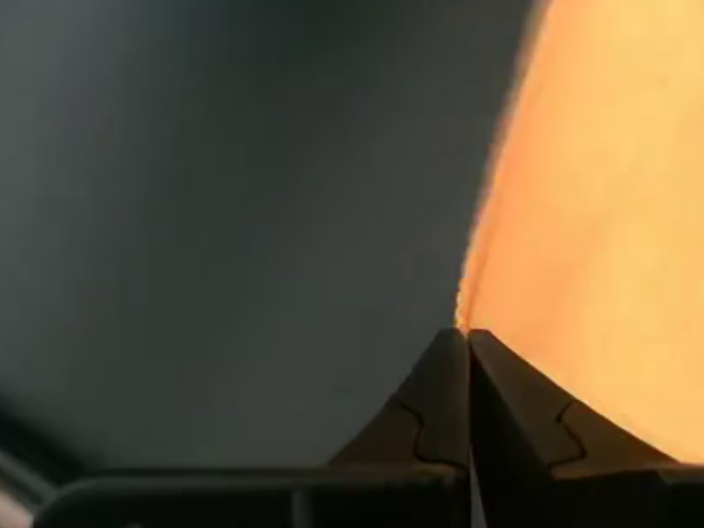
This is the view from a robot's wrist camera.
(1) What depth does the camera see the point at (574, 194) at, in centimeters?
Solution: Roughly 22.0 centimeters.
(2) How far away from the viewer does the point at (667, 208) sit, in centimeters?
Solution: Depth: 20.7 centimeters.
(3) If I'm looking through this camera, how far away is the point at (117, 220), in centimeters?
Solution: It's roughly 29.5 centimeters from the lens.
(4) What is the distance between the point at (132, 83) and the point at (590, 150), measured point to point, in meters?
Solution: I'd say 0.231 meters.
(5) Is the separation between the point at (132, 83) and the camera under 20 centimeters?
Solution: No.
